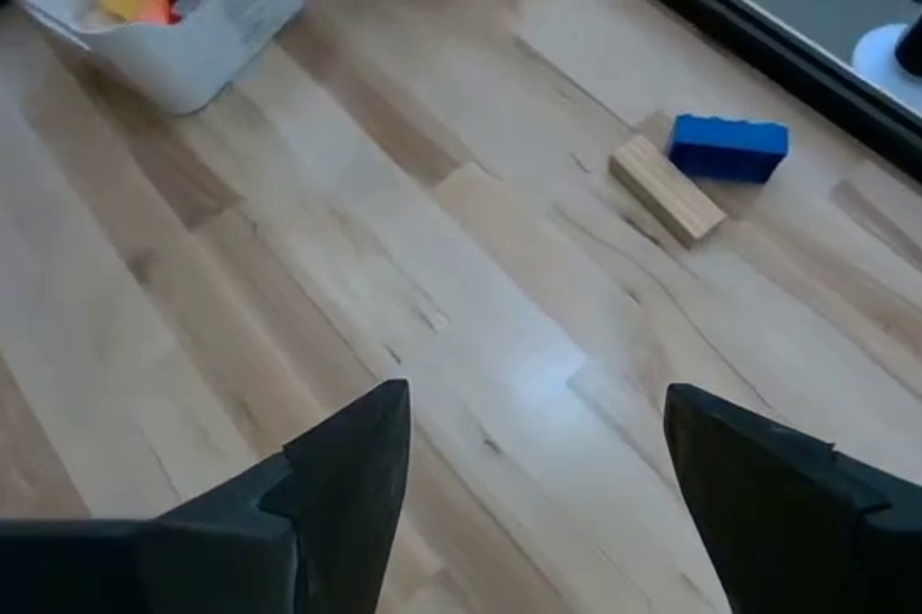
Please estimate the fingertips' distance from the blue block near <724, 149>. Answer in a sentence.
The Euclidean distance from the gripper fingertips to the blue block near <724, 149> is 27.2 cm.
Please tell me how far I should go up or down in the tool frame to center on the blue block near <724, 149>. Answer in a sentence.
The up/down offset of the blue block near <724, 149> from the tool axis, in the tool frame, is 3.0 cm up.
